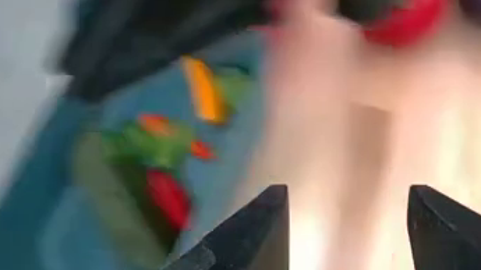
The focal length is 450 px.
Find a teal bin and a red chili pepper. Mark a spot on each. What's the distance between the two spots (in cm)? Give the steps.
Teal bin: at (31, 252), depth ≈ 29.7 cm
Red chili pepper: at (168, 194), depth ≈ 30.1 cm
Offset in the image plane ≈ 9.8 cm
Depth offset = 30.1 - 29.7 = 0.4 cm
Distance = √(offset in the image plane² + depth offset²) = √(9.8² + 0.4²) = 9.8 cm
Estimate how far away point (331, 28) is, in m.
0.350
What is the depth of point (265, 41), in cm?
35.1
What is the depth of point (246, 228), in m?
0.081
